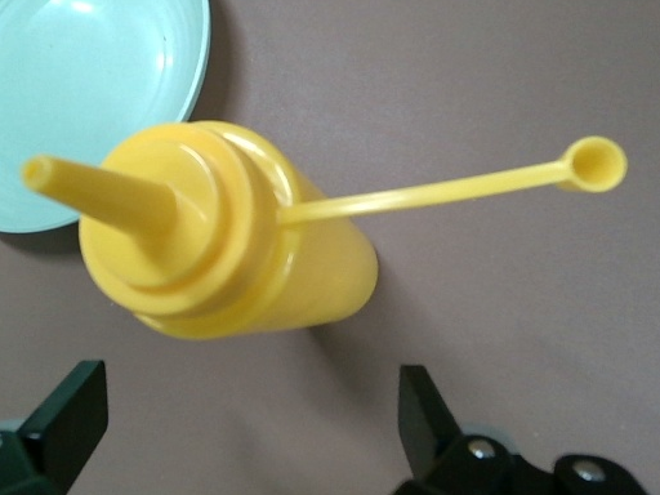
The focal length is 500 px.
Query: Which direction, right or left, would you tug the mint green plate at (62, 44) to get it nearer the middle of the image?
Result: right
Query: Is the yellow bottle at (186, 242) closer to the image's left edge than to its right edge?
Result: yes
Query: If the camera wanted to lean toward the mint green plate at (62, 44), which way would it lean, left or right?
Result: left
